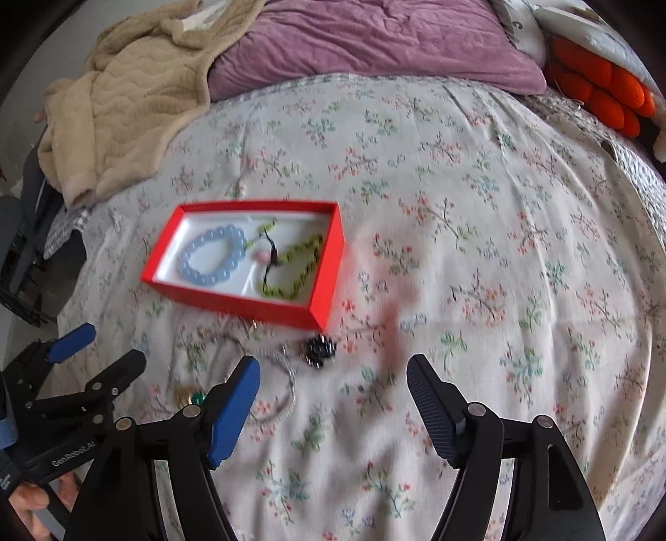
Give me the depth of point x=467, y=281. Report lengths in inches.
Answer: 8.2
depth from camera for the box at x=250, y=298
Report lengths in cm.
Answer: 17.3
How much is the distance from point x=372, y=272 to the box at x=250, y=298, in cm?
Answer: 11.2
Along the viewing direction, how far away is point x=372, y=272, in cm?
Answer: 23.1
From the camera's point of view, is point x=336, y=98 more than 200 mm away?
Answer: Yes.
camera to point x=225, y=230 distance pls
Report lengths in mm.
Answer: 223
